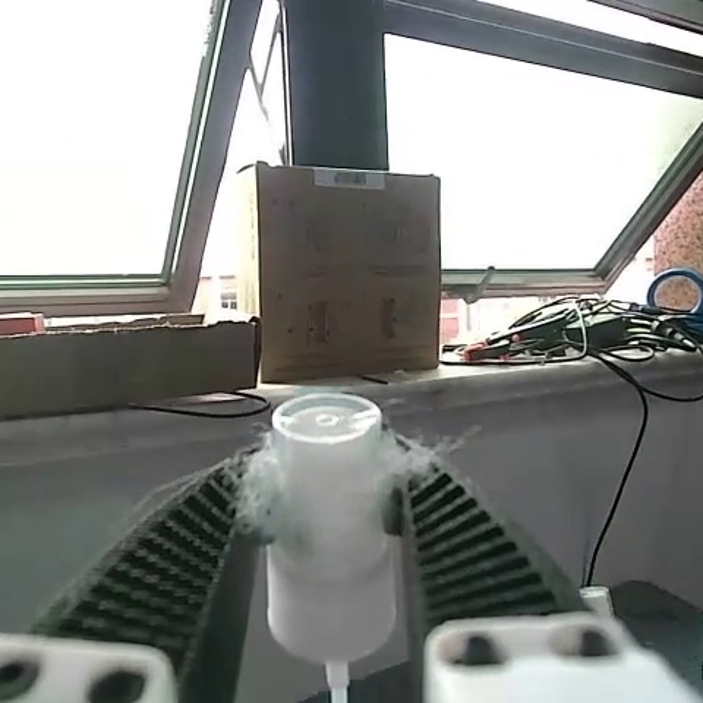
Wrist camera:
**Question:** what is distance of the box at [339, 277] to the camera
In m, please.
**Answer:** 0.609 m.

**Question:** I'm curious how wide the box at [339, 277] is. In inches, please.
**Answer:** 7.8 in.

